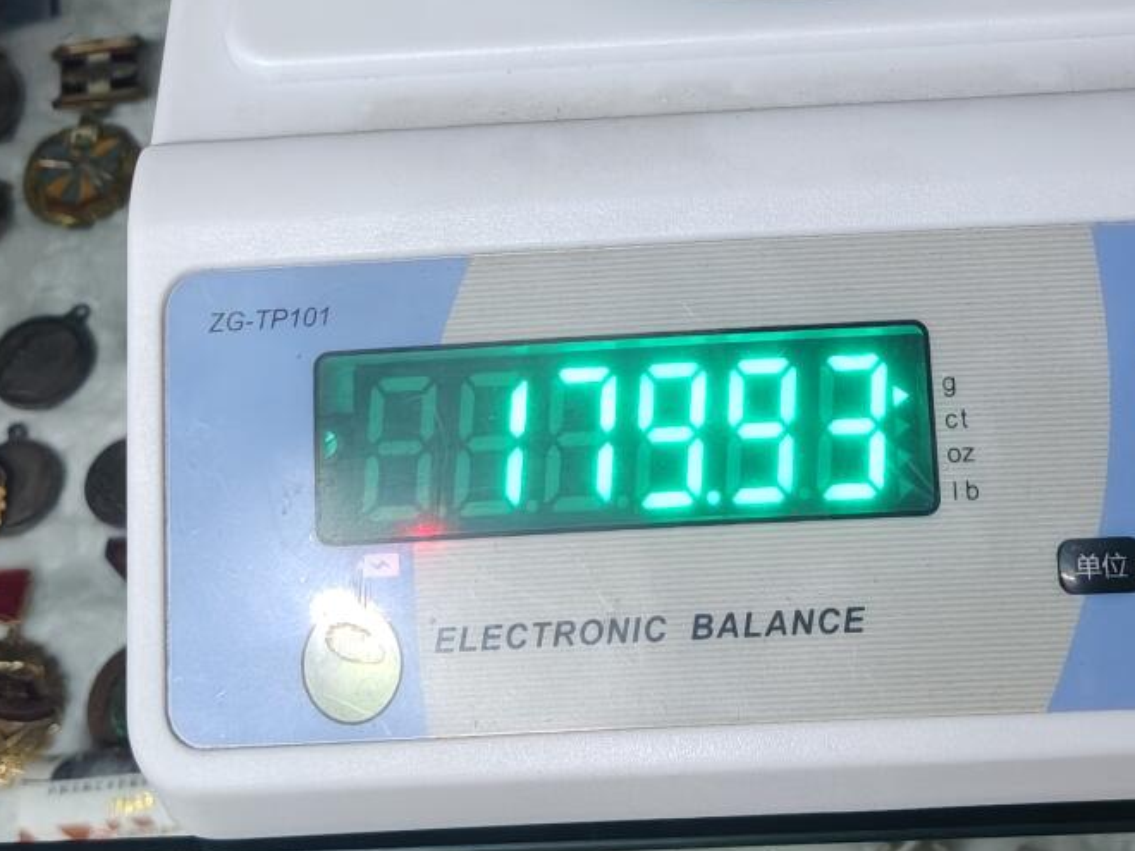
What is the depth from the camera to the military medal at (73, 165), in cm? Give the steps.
Edge pixels: (23, 171), (134, 171)
Actual size across the view ≈ 3.4 cm
Size in pixels = 134 - 23 = 111 px
Focal length ≈ 2320 px
Depth = focal length · actual size / size in pixels = 2320 · 3.4 / 111 = 71.1 cm
